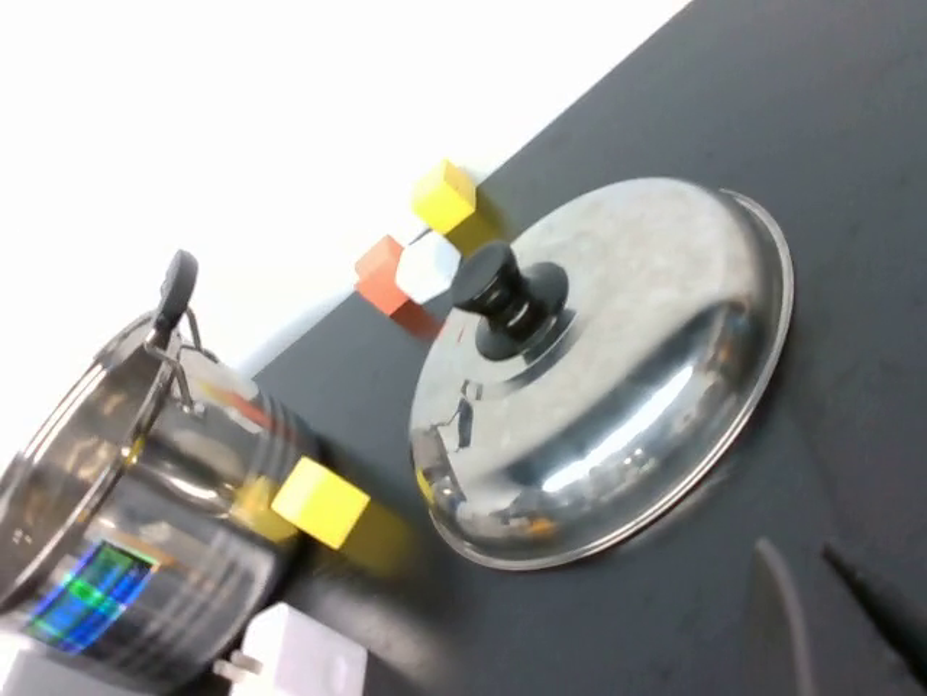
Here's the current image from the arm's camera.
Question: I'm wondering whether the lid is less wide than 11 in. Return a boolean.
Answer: True

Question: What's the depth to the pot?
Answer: 18.8 in

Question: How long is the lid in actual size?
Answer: 8.3 in

